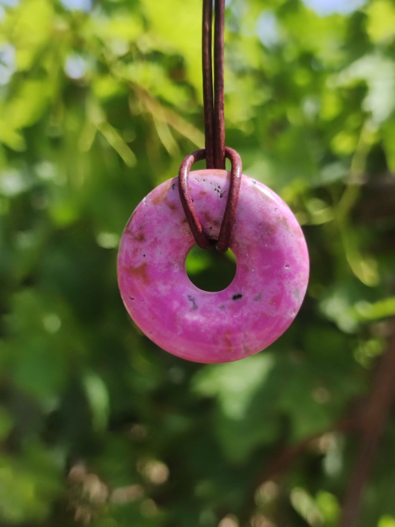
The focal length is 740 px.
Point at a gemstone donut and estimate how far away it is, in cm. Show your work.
Position in the image: (227, 307)
Edge pixels: (118, 268), (308, 272)
Size in pixels = sqrt((308 - 118)**2 + (272 - 268)**2) = 190 px
Real size ~ 3.0 cm
Depth = focal length * real size / size in pixels = 740 * 3.0 / 190 = 11.7 cm
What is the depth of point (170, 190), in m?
0.119
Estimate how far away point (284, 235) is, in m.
0.117
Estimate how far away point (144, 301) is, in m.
0.117
